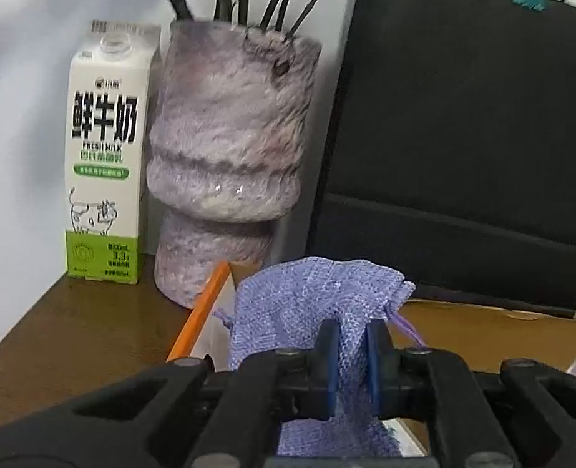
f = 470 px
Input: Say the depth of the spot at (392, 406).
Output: Estimated at 9.1 cm.
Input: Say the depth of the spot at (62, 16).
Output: Estimated at 43.0 cm.
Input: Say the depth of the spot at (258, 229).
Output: Estimated at 39.3 cm.
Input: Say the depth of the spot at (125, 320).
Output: Estimated at 37.6 cm.
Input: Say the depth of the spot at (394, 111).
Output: Estimated at 33.5 cm.
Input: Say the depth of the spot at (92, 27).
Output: Estimated at 35.8 cm.
